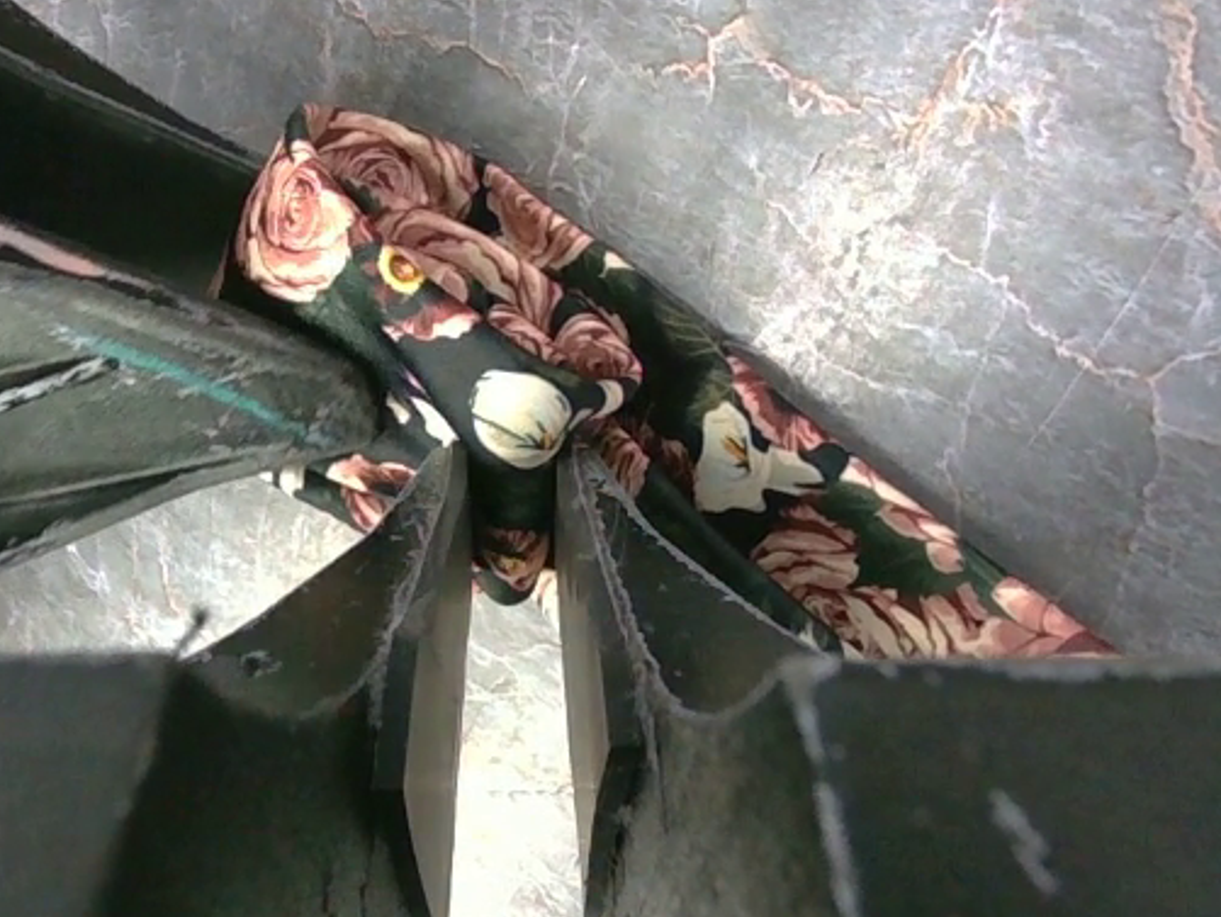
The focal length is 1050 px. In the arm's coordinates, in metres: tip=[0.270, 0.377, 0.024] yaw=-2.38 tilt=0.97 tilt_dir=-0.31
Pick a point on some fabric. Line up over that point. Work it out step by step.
Fabric: at (526, 346)
Where the gripper would land: (513, 469)
Error right in the image ≈ 0.007 m
Error up in the image ≈ 0.018 m
Image right, in the arm's axes = (cos(yaw), sin(yaw)) = (cos(-2.38), sin(-2.38)) = (-0.724, -0.690)
Image up, in the arm's axes = (-sin(yaw), cos(yaw)) = (0.690, -0.724)
Move = error right × image right + error up × image up = 0.007 × (-0.724, -0.690) + 0.018 × (0.690, -0.724) = (0.007, -0.018) m
New position = tip + move = (0.270, 0.377) + (0.007, -0.018) = (0.277, 0.359) m
Distance to move = √(0.007² + (-0.018)²) = 0.019 m
Already lined up (within 0.02 m)? 0.019 < 0.02, so yes
